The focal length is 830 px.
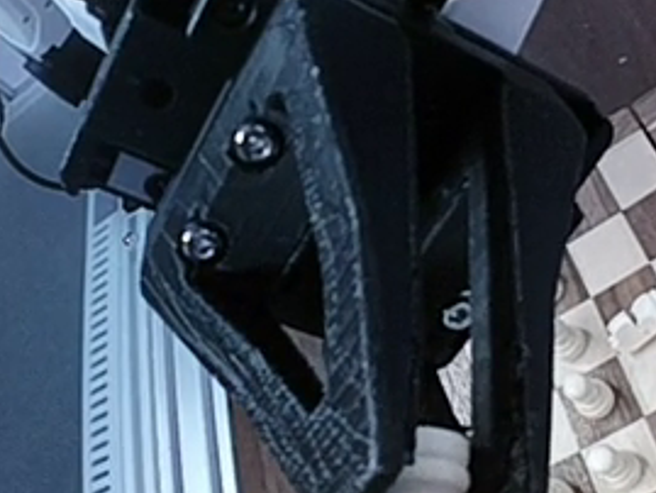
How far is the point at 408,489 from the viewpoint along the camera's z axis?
0.313ft

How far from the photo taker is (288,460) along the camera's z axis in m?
0.102

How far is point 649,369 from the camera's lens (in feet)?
1.045

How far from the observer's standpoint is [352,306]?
0.099 metres

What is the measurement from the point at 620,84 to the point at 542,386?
1.161 feet

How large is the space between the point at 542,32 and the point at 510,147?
0.371m

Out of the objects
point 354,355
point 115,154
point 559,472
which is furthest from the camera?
point 559,472

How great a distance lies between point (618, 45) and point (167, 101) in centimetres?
34.7

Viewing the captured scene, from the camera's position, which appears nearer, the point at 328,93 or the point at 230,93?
the point at 328,93

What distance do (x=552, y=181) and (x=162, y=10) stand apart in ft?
0.242

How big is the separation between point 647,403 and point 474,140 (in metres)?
0.217

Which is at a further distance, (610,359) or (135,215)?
(135,215)

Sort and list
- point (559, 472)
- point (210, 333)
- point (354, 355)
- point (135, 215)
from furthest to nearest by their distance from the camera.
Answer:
1. point (135, 215)
2. point (559, 472)
3. point (210, 333)
4. point (354, 355)

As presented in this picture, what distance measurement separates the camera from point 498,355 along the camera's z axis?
0.109 m

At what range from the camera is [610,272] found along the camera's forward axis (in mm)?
348

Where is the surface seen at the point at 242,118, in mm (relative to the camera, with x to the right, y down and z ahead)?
(-14, -20, 130)

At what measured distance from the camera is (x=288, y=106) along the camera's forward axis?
11.9 centimetres

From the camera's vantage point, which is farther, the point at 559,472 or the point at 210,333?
the point at 559,472

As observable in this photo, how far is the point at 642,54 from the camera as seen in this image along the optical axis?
418 mm

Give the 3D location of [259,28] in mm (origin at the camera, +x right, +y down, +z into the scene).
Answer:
(-11, -36, 133)

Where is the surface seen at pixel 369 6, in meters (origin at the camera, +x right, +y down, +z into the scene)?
(0.007, -0.038, 0.127)

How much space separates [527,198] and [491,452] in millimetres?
41

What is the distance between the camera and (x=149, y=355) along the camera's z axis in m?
0.543
